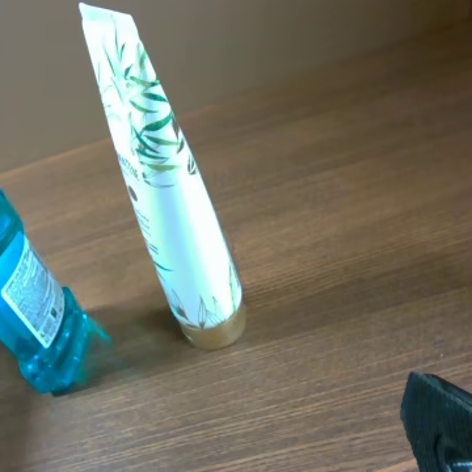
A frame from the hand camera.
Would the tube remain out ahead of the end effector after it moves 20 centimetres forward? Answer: no
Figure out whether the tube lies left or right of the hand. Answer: left
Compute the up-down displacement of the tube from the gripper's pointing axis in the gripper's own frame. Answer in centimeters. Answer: up 0.5 centimetres
